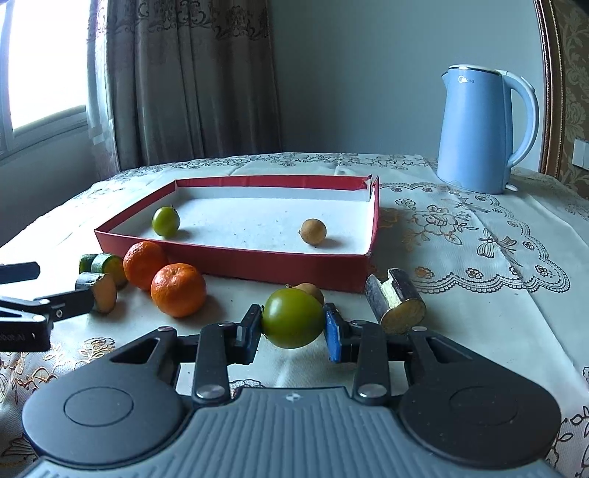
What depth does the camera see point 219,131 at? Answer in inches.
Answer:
Its depth is about 41.3 inches.
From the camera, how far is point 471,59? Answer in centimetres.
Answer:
It's about 71.1 centimetres away.
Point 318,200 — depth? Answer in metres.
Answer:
Roughly 0.370 metres.
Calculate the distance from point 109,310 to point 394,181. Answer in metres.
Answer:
Straight line: 0.447 metres.
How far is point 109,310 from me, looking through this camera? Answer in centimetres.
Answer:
Somewhere near 19.9 centimetres.
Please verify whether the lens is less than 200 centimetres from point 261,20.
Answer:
Yes.
